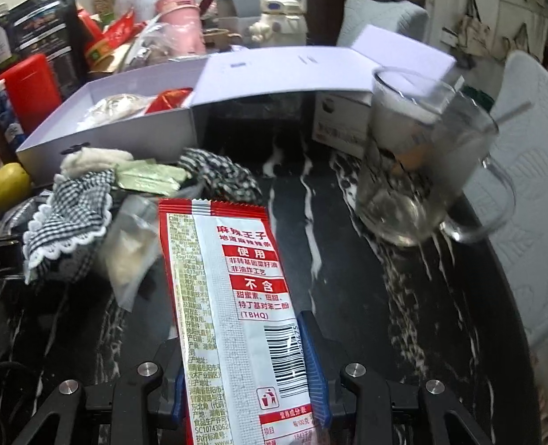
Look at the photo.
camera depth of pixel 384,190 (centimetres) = 16.7
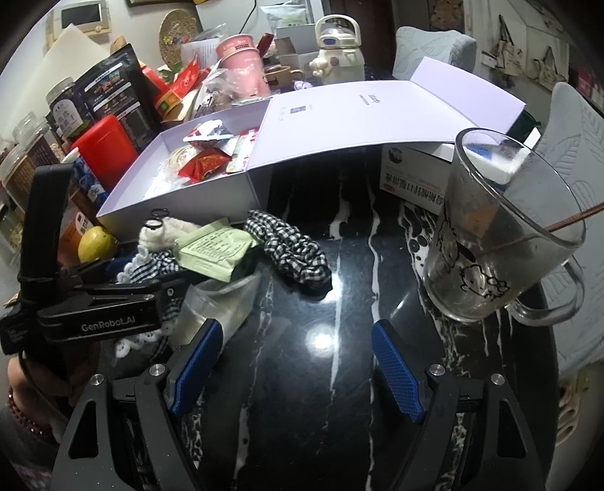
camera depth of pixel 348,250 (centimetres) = 19.0
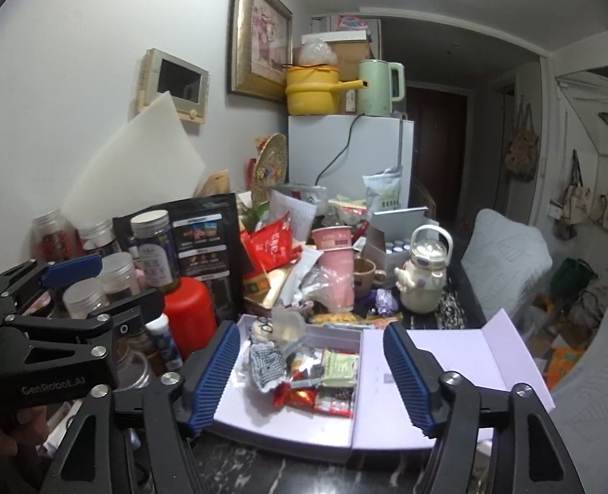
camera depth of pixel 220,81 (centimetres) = 66.3
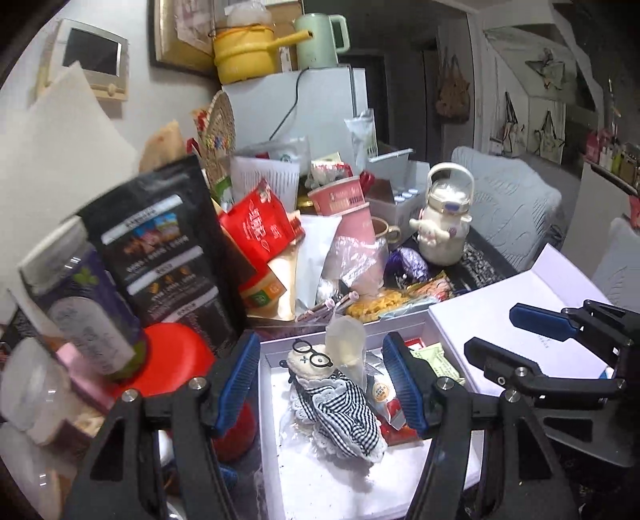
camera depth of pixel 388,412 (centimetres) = 20.2
